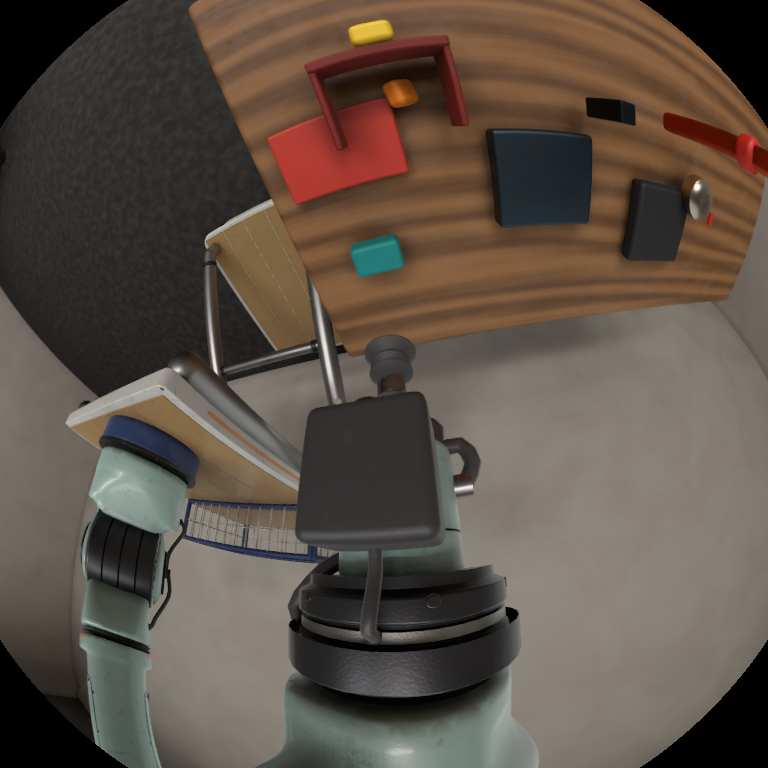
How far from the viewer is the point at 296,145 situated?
0.652 feet

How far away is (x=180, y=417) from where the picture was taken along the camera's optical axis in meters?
0.258

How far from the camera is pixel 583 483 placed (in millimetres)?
804

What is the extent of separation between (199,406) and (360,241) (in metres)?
0.269

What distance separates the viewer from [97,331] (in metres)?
1.217

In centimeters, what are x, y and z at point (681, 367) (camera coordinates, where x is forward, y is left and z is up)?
(87.7, -160.2, 8.9)

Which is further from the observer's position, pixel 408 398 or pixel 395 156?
pixel 395 156

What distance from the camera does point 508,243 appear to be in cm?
30.4

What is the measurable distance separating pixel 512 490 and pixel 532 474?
0.100m

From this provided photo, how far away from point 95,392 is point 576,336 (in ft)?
13.295

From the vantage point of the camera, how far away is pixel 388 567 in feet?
0.199

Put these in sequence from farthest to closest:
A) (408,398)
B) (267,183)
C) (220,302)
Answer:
(220,302) → (267,183) → (408,398)

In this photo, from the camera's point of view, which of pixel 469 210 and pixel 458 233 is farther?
pixel 458 233

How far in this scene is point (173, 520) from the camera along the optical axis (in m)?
0.269

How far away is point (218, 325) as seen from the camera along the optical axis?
83.3 cm

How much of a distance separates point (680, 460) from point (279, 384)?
2.094 meters

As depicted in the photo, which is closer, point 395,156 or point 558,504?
point 395,156

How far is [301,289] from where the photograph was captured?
1.055m

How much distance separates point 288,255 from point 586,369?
1390 millimetres

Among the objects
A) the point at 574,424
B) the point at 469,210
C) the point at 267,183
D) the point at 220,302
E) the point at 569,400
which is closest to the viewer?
the point at 267,183

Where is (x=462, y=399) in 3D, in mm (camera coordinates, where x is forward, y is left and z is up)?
(1175, -341, -67)

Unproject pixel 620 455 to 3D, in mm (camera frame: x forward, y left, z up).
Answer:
(803, -945, -286)

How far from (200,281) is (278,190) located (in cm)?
120.1
